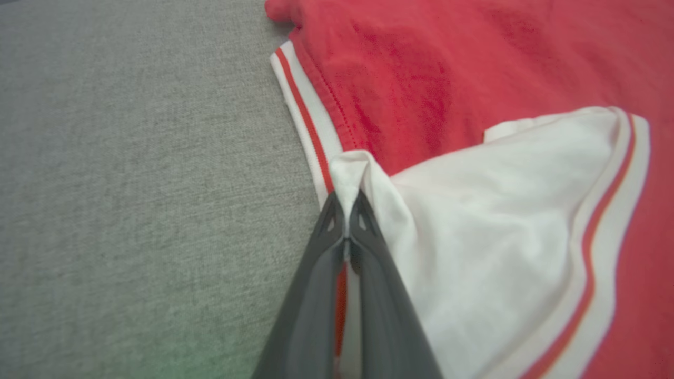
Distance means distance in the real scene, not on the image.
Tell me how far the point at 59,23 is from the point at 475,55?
25.3 cm

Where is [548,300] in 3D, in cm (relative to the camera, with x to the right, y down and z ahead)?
(7.0, 4.0, 8.1)

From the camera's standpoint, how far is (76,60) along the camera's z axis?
13.0cm

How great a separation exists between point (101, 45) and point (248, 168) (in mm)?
125

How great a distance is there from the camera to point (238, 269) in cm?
8.4

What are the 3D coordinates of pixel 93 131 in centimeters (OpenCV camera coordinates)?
(-10.5, -2.1, 10.7)

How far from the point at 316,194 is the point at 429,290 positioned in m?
0.050

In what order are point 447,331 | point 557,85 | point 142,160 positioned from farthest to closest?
point 557,85, point 142,160, point 447,331

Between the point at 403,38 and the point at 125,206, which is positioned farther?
the point at 403,38

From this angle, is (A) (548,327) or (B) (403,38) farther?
(B) (403,38)

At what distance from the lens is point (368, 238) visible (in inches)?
3.01

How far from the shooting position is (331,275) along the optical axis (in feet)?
0.224

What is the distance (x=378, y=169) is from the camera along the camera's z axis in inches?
3.66

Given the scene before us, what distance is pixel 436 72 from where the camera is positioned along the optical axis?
0.377ft

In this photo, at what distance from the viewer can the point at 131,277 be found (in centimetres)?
8.1

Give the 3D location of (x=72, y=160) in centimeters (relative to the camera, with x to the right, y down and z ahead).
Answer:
(-10.8, -0.8, 9.9)

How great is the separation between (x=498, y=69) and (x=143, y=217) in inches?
6.81

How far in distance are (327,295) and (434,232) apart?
0.138 feet

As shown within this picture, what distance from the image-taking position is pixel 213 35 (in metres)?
0.142

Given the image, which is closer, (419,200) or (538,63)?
(419,200)

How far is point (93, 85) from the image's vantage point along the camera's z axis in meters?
0.120

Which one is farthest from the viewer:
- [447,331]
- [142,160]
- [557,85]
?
[557,85]

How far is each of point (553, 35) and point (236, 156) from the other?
0.619 feet
